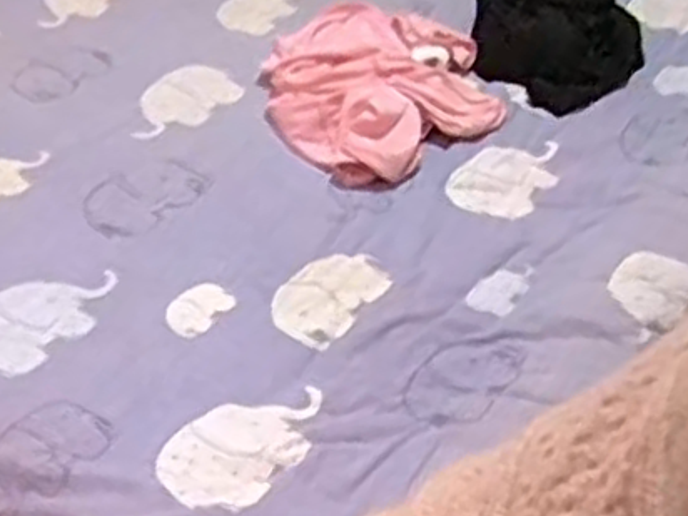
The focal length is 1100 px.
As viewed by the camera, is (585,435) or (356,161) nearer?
(585,435)

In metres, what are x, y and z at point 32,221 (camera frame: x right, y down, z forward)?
(-0.432, -0.052, 1.595)

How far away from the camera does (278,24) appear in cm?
195.9

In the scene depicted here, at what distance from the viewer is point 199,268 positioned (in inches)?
58.83

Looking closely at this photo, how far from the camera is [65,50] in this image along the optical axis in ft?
6.25

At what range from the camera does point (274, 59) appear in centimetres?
183.2

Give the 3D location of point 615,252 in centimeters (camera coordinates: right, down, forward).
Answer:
(36.9, -0.7, 146.8)

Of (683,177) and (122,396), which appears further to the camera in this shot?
(683,177)

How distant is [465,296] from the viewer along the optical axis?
143.8cm

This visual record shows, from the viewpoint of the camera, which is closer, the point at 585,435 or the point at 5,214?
the point at 585,435

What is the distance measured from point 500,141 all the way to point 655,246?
314mm

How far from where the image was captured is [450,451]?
1241 millimetres

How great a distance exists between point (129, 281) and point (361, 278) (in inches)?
11.95

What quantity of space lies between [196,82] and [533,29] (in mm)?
569

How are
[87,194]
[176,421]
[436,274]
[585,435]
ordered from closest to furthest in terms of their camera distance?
[585,435] < [176,421] < [436,274] < [87,194]

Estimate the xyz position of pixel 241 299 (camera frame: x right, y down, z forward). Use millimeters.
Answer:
(-131, 54, 1455)

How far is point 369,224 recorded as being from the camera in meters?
1.56

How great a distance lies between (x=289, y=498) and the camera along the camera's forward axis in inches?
46.56

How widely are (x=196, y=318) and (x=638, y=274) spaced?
0.57 m

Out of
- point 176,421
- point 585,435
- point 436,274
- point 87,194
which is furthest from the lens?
point 87,194

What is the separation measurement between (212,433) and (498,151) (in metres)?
0.65

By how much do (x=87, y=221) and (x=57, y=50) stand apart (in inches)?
18.65

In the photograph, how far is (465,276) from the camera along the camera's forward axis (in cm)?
146.6
